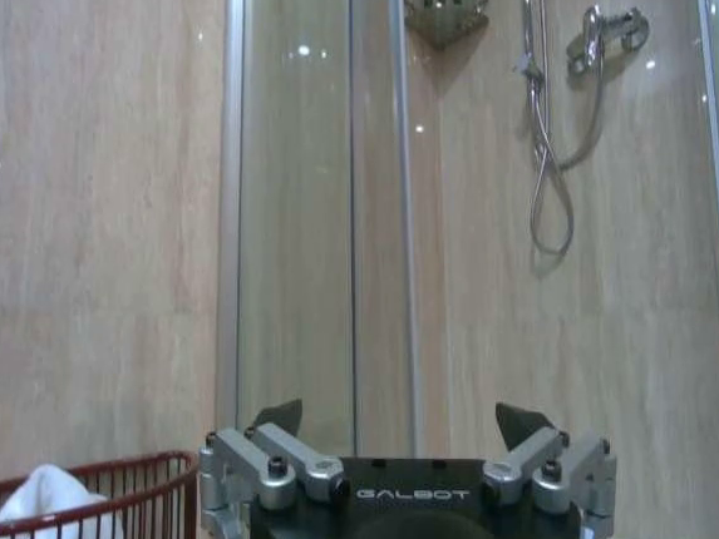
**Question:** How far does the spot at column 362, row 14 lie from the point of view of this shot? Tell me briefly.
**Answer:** 677 millimeters.

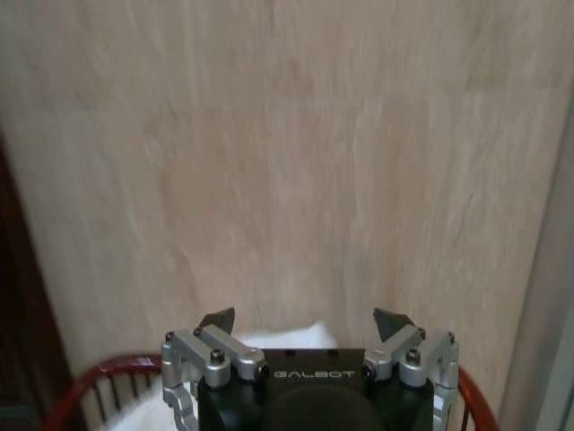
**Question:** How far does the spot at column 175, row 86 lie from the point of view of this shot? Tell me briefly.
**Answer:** 287 millimeters.

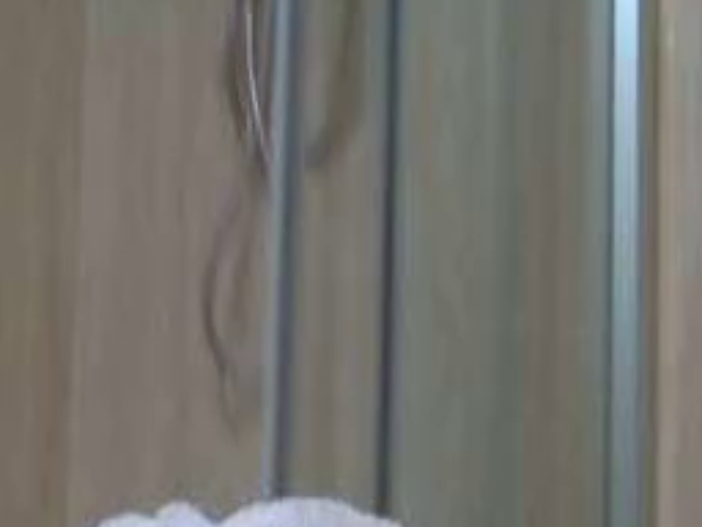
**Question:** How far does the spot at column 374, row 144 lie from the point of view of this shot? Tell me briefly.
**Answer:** 1125 millimeters.

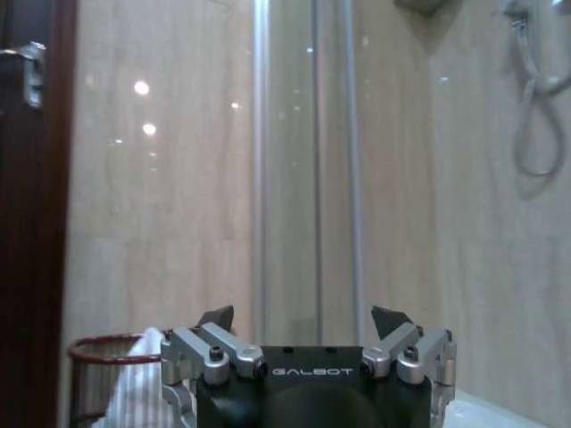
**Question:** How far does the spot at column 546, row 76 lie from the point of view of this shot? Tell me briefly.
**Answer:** 950 millimeters.

